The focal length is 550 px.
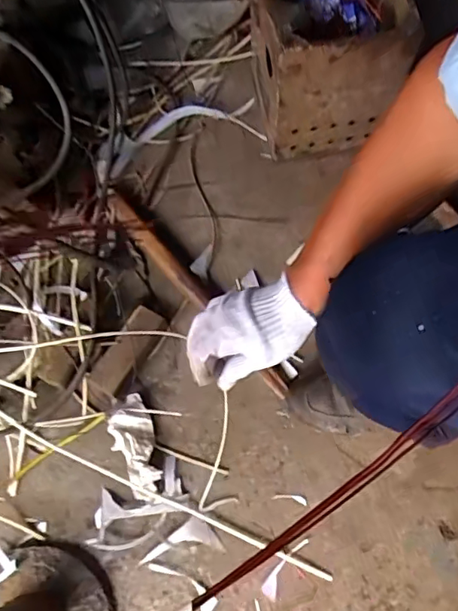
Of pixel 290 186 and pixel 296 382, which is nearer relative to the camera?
pixel 296 382

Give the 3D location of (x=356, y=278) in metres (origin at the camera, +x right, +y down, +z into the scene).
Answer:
(0.093, -0.020, 0.398)

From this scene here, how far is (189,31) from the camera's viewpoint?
85.9cm

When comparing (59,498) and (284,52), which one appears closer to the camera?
(284,52)

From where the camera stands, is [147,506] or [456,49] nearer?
[456,49]

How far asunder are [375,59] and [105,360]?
53.4 centimetres

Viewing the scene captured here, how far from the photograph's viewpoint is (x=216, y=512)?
0.746 meters

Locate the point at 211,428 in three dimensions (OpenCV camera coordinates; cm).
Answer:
(-2.4, 17.7, 78.2)

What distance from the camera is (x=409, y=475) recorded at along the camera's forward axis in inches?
29.34

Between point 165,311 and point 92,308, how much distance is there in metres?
0.103

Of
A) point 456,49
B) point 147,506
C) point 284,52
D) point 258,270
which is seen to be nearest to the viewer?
point 456,49

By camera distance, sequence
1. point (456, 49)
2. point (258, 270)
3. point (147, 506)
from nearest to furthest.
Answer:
point (456, 49), point (147, 506), point (258, 270)

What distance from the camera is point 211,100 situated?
920 mm

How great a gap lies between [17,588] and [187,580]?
8.73 inches

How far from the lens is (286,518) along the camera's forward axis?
2.420ft

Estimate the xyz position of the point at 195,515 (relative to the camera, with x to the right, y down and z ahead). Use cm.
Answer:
(-4.6, 28.8, 74.3)

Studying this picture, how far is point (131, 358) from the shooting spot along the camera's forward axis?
792 millimetres

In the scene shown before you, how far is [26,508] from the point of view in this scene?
2.487ft

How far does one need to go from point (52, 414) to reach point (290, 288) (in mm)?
441

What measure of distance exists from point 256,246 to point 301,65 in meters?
0.266

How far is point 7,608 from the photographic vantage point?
67.0 cm

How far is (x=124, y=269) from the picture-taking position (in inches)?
33.19

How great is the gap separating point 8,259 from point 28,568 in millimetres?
430
